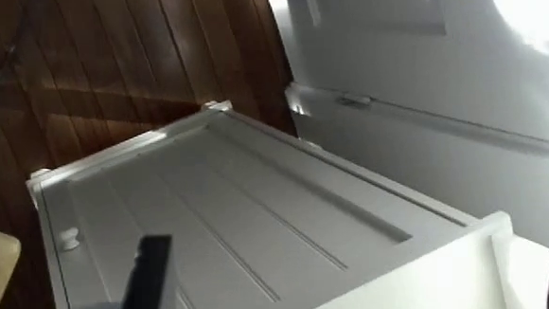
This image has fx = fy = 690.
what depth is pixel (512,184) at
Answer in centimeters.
Roughly 87.9 cm.
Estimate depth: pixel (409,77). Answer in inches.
Roughly 40.2 in.
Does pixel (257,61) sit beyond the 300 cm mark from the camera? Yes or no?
No.
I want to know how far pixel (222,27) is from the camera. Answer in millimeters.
Roughly 1394 mm.
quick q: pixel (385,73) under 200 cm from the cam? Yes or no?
Yes.
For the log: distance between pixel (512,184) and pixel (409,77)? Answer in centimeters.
Roughly 22.8 cm.
